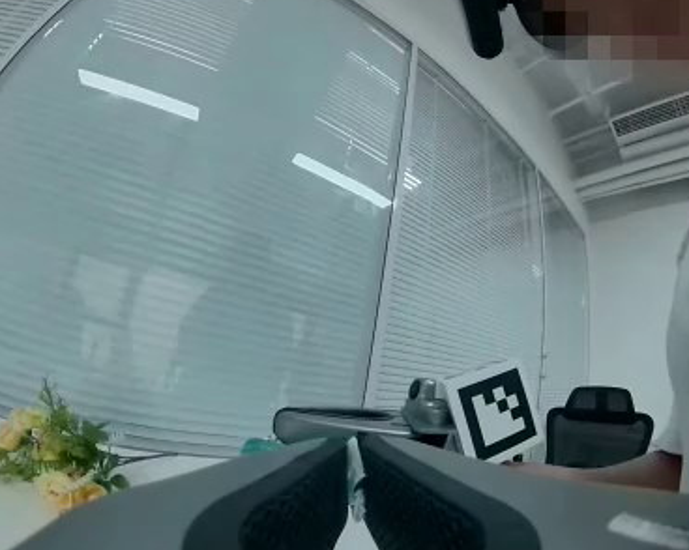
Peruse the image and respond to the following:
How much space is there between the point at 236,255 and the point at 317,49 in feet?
2.355

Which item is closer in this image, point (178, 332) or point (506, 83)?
point (178, 332)

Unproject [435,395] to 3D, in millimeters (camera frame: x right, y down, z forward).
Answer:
(76, 101, 215)

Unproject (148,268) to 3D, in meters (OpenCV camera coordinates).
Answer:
(-0.374, -0.018, 0.485)

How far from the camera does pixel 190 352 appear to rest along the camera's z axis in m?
0.497

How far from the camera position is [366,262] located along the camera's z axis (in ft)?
2.405

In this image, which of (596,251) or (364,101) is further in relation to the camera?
(596,251)

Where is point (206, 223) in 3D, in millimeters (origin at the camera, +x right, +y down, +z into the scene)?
(-283, -109, 554)

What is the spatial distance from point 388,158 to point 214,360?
29.00 inches

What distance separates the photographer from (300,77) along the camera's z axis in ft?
2.390

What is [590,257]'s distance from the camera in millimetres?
2007

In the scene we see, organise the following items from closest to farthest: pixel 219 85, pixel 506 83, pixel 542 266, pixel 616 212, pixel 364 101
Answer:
pixel 219 85
pixel 364 101
pixel 542 266
pixel 506 83
pixel 616 212

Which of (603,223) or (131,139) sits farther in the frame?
(603,223)

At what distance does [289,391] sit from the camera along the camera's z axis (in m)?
0.578

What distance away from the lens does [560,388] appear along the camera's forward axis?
1337mm

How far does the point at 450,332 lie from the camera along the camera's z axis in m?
0.867

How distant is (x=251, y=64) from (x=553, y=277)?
1.757 metres

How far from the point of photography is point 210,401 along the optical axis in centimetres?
49.8

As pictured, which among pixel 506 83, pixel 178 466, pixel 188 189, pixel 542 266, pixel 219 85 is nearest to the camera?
pixel 178 466

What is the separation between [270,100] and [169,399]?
2.401 ft

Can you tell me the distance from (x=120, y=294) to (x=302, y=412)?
46.4 centimetres

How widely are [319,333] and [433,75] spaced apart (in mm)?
1227

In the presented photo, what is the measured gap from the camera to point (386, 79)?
0.919 metres
